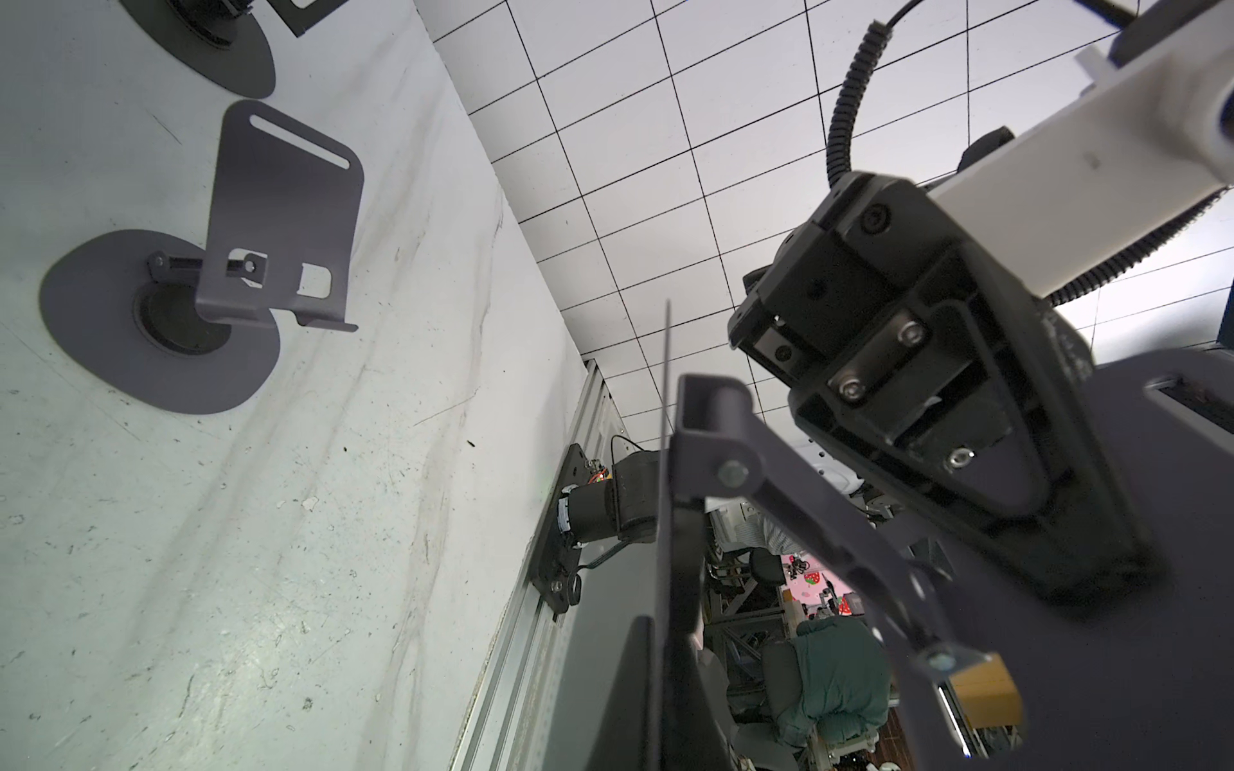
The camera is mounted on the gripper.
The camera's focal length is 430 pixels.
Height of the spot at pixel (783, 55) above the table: 0.384 m
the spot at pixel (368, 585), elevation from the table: 0.000 m
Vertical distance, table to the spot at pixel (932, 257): 0.308 m
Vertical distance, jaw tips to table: 0.219 m
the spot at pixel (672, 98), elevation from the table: 0.246 m
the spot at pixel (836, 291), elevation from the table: 0.286 m
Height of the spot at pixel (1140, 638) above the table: 0.297 m
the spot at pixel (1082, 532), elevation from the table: 0.299 m
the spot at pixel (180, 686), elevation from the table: 0.000 m
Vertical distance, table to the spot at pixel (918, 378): 0.296 m
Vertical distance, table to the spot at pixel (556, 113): 0.097 m
